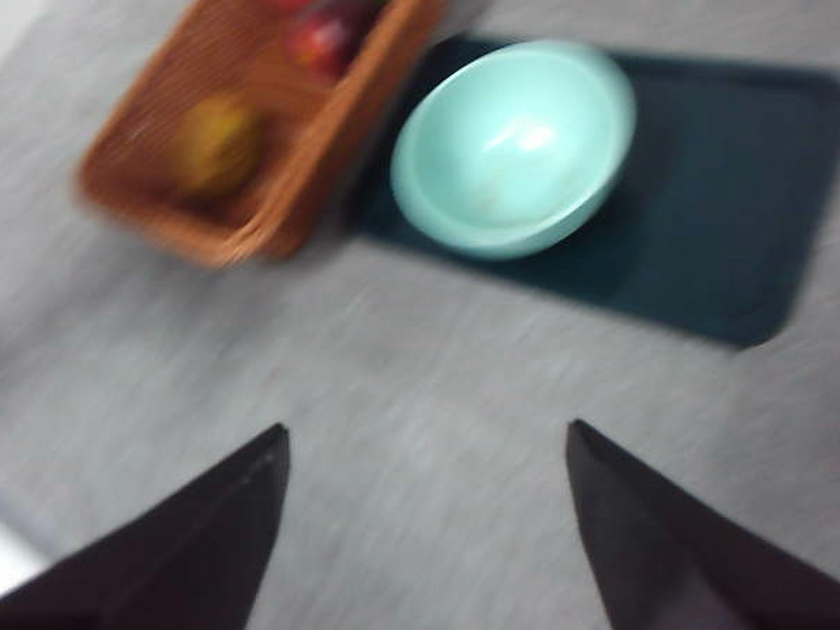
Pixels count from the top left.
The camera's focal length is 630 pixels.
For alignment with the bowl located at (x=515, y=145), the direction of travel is right.
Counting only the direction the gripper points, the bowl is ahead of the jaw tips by 29.5 cm.
